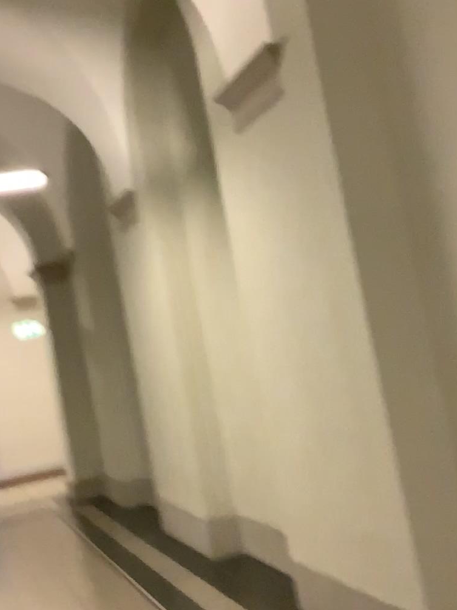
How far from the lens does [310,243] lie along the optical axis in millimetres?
4994

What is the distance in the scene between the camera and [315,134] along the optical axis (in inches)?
184

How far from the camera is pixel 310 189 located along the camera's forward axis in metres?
4.86

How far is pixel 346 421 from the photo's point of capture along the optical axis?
4923 millimetres

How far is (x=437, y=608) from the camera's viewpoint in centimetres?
429

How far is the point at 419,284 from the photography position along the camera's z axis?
4383 mm

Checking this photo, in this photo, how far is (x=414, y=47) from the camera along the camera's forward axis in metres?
4.20
